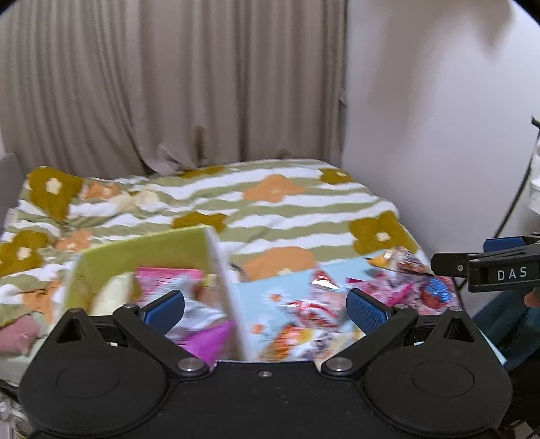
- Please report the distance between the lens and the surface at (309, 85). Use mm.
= 1264
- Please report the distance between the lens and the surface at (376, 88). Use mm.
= 1046
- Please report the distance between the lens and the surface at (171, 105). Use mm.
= 1109
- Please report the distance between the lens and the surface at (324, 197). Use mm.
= 1075
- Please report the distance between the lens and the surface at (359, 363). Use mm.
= 60
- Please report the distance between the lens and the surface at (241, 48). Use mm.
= 1086
